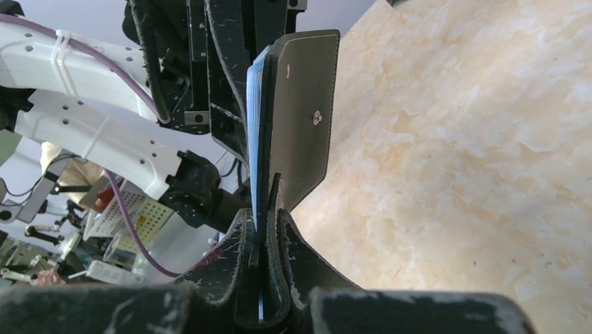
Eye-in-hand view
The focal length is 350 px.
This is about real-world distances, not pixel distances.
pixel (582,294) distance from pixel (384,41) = 16.5 inches
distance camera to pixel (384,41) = 20.9 inches
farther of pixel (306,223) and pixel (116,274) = Pixel (116,274)
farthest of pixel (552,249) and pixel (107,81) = Pixel (107,81)
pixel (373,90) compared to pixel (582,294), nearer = Pixel (582,294)
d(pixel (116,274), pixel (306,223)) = 22.7 inches
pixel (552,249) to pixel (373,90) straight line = 12.1 inches
